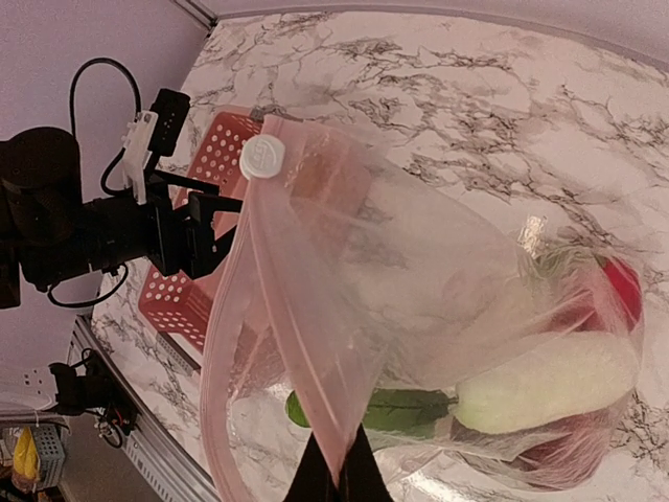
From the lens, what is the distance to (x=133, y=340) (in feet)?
1.824

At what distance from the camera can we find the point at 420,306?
31.7 centimetres

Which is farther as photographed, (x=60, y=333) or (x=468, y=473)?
(x=60, y=333)

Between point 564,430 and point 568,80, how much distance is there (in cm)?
34.6

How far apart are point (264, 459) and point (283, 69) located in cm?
53.9

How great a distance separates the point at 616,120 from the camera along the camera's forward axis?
0.887 feet

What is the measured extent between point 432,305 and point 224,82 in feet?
1.634

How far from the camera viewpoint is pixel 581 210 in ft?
0.921

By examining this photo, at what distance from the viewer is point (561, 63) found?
12.02 inches

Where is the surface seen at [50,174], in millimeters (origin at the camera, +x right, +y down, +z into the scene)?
(-164, -44, 168)

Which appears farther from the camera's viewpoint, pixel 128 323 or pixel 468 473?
pixel 128 323

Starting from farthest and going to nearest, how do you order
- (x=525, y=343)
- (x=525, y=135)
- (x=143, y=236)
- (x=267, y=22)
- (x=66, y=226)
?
(x=267, y=22), (x=525, y=135), (x=143, y=236), (x=525, y=343), (x=66, y=226)

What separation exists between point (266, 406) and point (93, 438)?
0.525 m

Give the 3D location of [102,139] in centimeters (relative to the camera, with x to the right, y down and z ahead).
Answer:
(-44.8, -21.7, 60.7)

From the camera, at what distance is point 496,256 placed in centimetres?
31.0

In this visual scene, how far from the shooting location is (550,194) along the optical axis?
11.75 inches

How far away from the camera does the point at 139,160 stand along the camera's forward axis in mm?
251

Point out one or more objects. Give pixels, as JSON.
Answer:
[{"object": "clear zip-top bag", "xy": [418, 303]}, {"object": "zipper strip", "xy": [225, 366]}]
